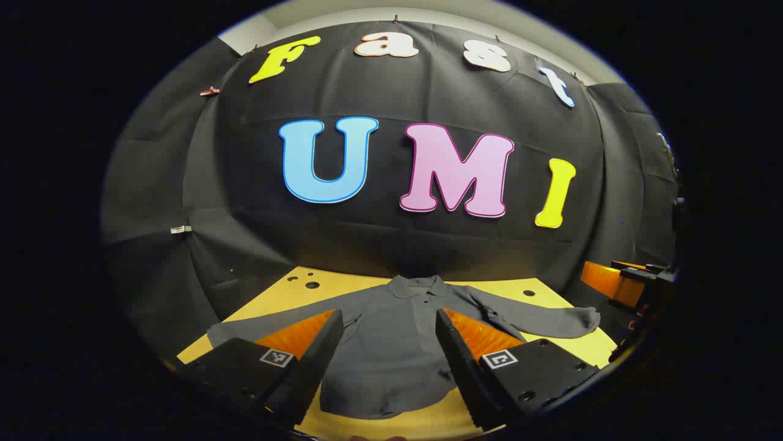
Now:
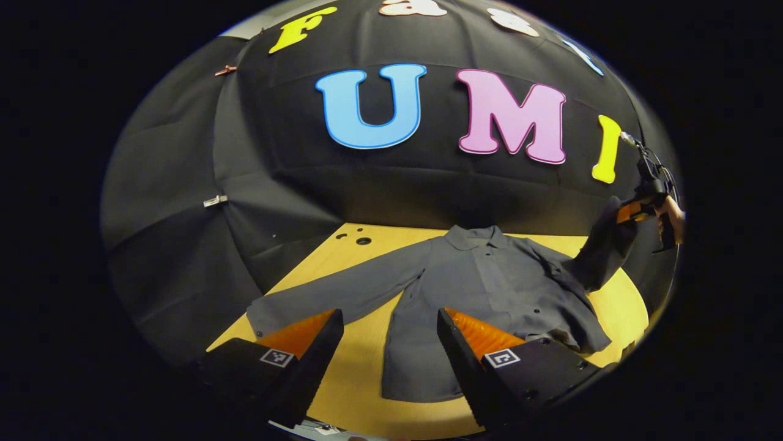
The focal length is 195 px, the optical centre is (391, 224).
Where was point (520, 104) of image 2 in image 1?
[463, 159]
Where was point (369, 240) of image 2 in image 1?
[318, 284]
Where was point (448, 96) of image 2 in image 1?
[395, 152]
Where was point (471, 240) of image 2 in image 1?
[412, 288]
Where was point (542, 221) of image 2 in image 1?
[482, 269]
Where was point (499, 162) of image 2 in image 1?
[438, 217]
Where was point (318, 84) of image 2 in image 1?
[281, 131]
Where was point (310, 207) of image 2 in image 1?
[265, 248]
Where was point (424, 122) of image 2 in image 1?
[370, 179]
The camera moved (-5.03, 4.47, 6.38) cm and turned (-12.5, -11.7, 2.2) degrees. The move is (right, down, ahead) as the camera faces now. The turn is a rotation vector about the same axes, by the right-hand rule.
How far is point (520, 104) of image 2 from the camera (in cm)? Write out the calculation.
In image 1: (463, 159)
Lens distortion: too large to triangulate
Depth ≈ 35.1 cm
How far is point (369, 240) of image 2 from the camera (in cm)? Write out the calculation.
In image 1: (318, 284)
Lens distortion: too large to triangulate
Depth ≈ 68.2 cm
